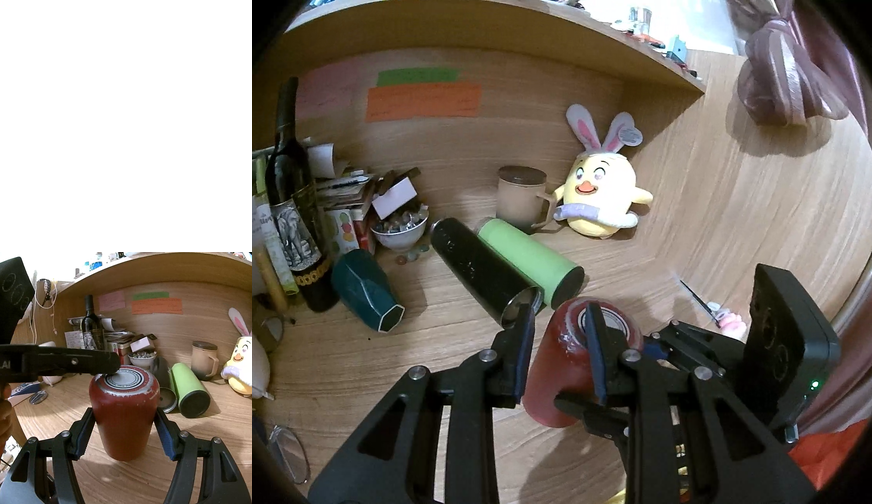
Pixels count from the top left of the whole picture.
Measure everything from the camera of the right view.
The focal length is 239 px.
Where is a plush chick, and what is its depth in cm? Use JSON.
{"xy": [601, 197], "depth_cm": 43.1}
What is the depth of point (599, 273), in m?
0.402
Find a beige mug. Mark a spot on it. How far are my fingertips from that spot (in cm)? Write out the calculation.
Where the fingertips would meet: pixel (562, 313), depth ~ 13.1 cm
Beige mug: pixel (521, 200), depth ~ 40.9 cm
Ahead = object depth - fingertip depth = 40.9 - 13.1 = 27.8 cm
Right of the fingertips ~ -7.0 cm
Down from the fingertips ~ -12.5 cm
Straight-line distance = sqrt(ahead**2 + right**2 + down**2) = sqrt(27.8**2 + (-7.0)**2 + (-12.5)**2) = 31.3 cm
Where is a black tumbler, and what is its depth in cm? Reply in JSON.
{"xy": [481, 272], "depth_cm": 26.8}
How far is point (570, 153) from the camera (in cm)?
50.7
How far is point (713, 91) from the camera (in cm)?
28.8
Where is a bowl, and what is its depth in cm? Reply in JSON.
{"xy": [400, 236], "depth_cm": 30.3}
